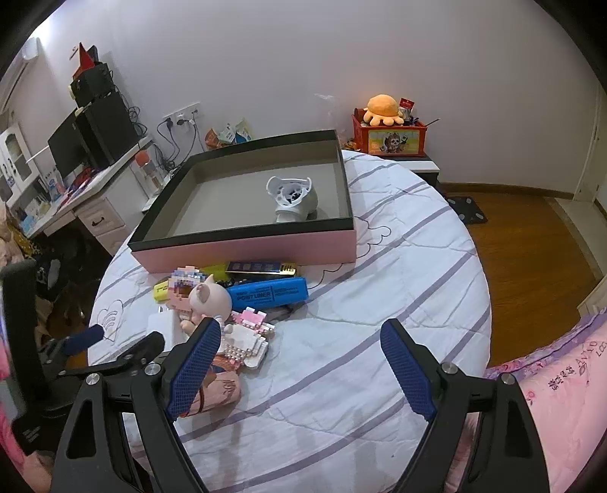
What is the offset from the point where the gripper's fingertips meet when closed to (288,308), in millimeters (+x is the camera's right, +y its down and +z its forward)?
(-11, 10, 93)

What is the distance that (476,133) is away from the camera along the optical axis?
0.979 metres

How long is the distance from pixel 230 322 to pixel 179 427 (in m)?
0.119

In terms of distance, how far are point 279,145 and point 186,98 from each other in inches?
40.63

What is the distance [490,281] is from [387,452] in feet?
3.925

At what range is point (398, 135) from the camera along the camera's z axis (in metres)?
0.882

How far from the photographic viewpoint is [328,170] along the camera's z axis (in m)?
0.365

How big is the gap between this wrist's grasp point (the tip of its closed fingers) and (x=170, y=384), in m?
0.080

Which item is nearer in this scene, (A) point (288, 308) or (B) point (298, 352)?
(B) point (298, 352)

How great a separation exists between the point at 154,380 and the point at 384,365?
167 mm

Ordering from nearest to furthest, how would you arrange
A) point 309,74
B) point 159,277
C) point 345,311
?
point 345,311
point 159,277
point 309,74

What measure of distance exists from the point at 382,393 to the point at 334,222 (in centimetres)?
15.2

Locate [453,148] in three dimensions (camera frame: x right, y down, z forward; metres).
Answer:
(0.957, -0.689, 1.096)

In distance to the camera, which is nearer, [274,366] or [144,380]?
[144,380]

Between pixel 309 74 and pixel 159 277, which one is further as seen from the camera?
pixel 309 74

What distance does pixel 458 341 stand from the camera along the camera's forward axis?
0.165 meters

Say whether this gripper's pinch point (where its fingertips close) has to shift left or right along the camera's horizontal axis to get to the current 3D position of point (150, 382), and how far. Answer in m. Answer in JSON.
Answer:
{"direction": "left", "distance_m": 0.053}

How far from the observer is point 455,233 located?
0.790ft

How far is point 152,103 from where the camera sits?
907 mm

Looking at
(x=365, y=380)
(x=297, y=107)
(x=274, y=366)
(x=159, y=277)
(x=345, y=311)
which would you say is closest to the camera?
(x=365, y=380)

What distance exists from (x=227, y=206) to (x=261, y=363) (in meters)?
0.247

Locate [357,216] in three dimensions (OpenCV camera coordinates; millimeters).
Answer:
(74, -55, 286)

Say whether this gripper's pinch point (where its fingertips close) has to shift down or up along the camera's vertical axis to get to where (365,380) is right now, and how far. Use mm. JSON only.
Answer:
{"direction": "down", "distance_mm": 60}

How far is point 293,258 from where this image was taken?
24.4 centimetres

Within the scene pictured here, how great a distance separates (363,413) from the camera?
14.7 cm

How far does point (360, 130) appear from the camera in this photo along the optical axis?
923 millimetres

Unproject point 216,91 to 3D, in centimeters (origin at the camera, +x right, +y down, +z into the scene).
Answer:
(-42.6, -86.4, 91.6)
